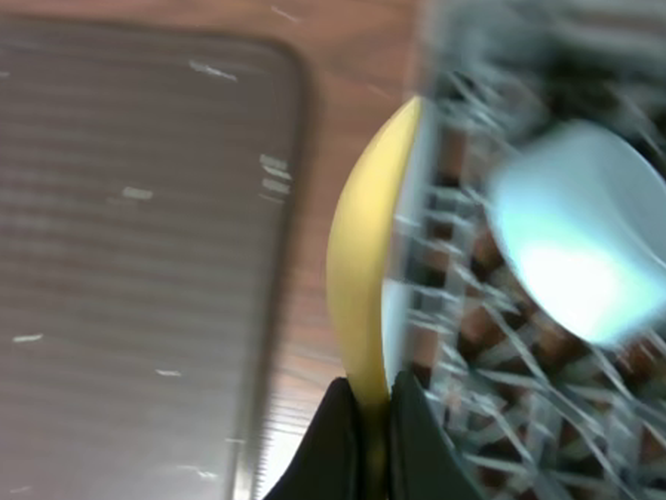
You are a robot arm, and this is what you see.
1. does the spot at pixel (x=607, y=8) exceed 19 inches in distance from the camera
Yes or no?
No
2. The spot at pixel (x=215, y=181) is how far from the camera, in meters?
0.359 meters
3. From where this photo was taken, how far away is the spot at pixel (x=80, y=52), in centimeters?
38.1 centimeters
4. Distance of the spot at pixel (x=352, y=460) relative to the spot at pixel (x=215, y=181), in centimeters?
31.5 centimeters
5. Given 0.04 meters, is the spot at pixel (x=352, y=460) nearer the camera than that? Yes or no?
No
